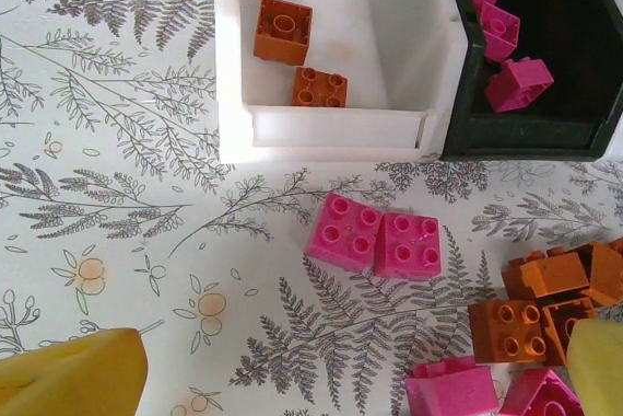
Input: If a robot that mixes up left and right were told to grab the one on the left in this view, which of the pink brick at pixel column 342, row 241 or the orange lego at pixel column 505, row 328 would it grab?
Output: the orange lego
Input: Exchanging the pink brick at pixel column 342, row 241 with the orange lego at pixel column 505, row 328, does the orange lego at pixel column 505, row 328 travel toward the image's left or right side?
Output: left
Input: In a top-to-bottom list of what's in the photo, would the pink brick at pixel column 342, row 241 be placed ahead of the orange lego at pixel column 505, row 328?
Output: yes
